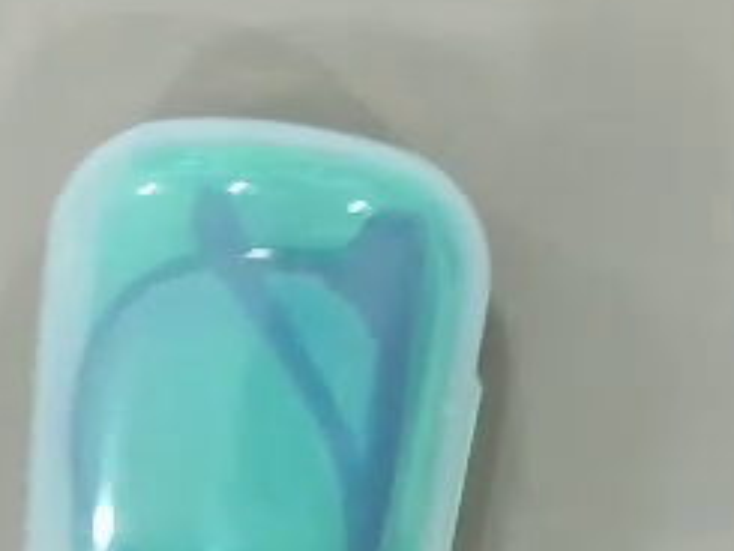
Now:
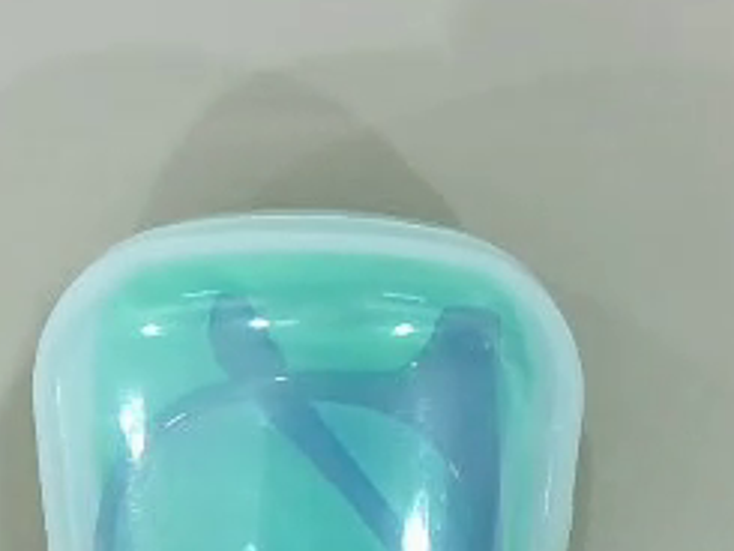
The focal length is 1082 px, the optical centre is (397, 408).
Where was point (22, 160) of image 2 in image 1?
[40, 88]
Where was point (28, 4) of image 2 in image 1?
out of view
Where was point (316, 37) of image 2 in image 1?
out of view
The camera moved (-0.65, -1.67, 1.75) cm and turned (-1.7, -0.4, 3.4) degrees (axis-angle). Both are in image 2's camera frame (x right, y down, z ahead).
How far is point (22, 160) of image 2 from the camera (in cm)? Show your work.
Match in image 1: (40, 88)
Lens distortion: too large to triangulate
Depth by eye ≈ 13.2 cm
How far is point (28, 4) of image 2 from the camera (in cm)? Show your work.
Match in image 1: out of view, so can't triangulate
Depth by eye ≈ 12.6 cm
